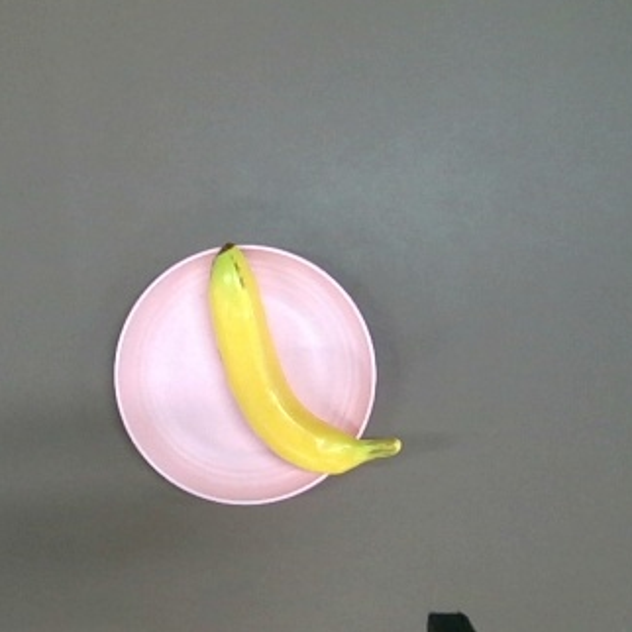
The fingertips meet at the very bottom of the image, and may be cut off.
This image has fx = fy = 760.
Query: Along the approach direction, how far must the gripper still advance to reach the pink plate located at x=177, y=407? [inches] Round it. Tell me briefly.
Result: Roughly 17 in.
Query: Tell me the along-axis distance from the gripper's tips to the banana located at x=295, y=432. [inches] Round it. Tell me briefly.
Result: Around 15 in forward.
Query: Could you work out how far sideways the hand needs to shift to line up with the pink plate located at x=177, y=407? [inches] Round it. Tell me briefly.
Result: Should be 2 in left.
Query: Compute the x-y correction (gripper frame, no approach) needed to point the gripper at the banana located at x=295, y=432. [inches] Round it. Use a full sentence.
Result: It's 2 in right and 2 in down in the gripper's frame.
